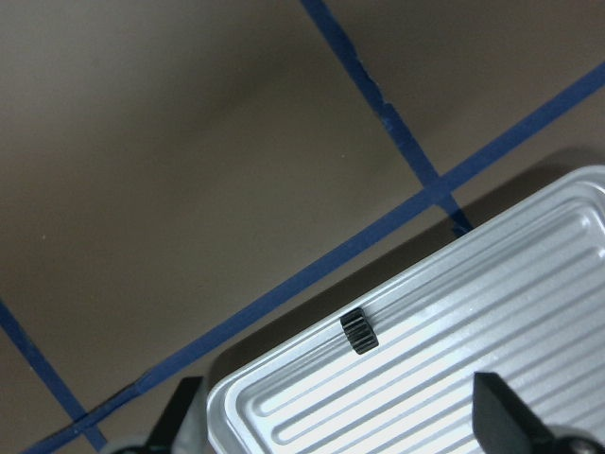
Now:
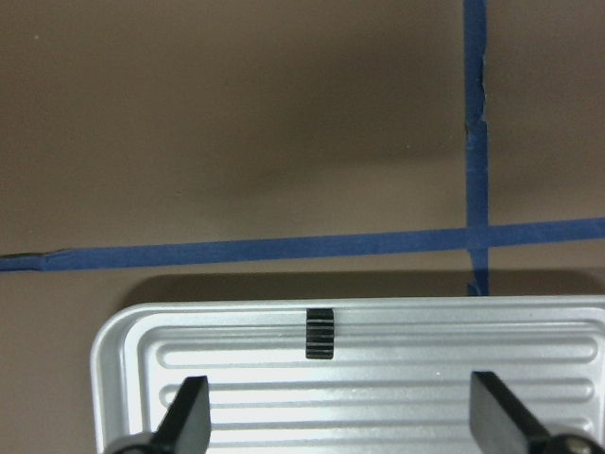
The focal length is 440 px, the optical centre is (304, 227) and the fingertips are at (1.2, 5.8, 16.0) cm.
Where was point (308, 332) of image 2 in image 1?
[349, 335]
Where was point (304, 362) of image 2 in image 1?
[363, 357]
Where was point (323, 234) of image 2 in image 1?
[321, 255]
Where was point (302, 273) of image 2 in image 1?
[322, 293]
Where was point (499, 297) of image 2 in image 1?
[482, 225]
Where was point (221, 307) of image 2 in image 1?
[278, 351]
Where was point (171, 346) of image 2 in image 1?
[260, 398]
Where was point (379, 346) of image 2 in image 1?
[412, 314]
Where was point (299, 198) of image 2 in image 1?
[287, 240]
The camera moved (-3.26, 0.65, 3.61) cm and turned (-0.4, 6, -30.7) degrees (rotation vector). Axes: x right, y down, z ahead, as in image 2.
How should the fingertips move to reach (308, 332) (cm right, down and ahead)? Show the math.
Match in image 1: (349, 335)
Lens distortion: small
With the camera's turn undone = (349, 335) rotated by (0.4, -6, 30.7) degrees = (244, 328)
Shift in x = 244 - 308 = -64 px
Pixels from centre = 244 - 304 = -60 px
Depth = (focal length * move right - pixels from centre * move ahead) / shift = (440 * (-3.26) - (-60) * 3.61) / (-64) = (-1434.4 - (-216.6)) / (-64) = -1217.8 / (-64) = 19.0 cm
Right of the camera = (x - centre x) * depth / focal length = (308 - 304) * 19.0 / 440 = 0.2 cm
Down from the camera = (y - centre y) * depth / focal length = (332 - 227) * 19.0 / 440 = 4.5 cm
From the fingertips = (right, down, depth) - fingertips = (0.2, 4.5, 19.0) - (1.2, 5.8, 16.0) = (-1.0, -1.3, 3.0) cm
If I closed now, would that point be between the fingertips? no
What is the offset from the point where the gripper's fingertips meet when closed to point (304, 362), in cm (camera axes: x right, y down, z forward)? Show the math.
Match in image 1: (363, 357)
Lens distortion: small
With the camera's turn undone = (363, 357) rotated by (0.4, -6, 30.7) degrees = (245, 354)
Shift in x = 245 - 304 = -59 px
Pixels from centre = 245 - 304 = -59 px
Depth = (focal length * move right - pixels from centre * move ahead) / shift = (440 * (-3.26) - (-59) * 3.61) / (-59) = (-1434.4 - (-212.99)) / (-59) = -1221.41 / (-59) = 20.7 cm
Right of the camera = (x - centre x) * depth / focal length = (304 - 304) * 20.7 / 440 = 0.0 cm
Down from the camera = (y - centre y) * depth / focal length = (362 - 227) * 20.7 / 440 = 6.4 cm
From the fingertips = (right, down, depth) - fingertips = (0.0, 6.4, 20.7) - (1.2, 5.8, 16.0) = (-1.2, 0.6, 4.7) cm
If I closed now, would that point be between the fingertips? no
